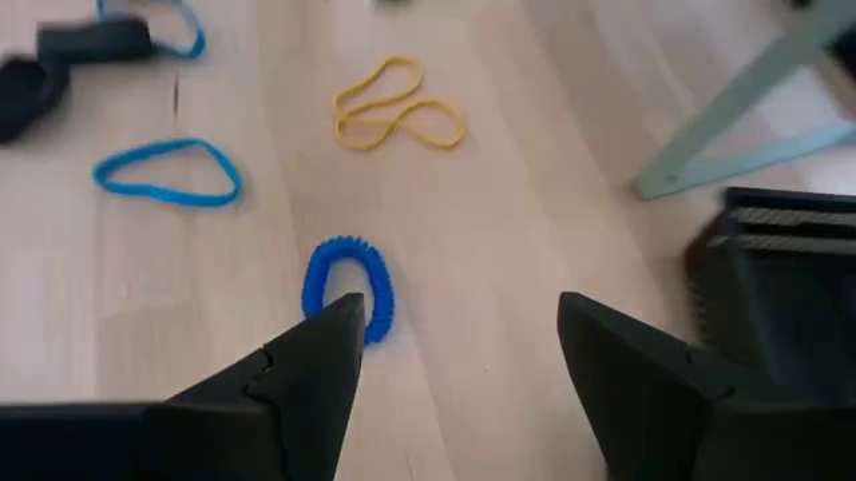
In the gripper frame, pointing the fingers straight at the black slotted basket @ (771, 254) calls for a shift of 0.189 m to the right and 0.041 m down.
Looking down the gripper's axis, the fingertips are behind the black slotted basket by 0.136 m.
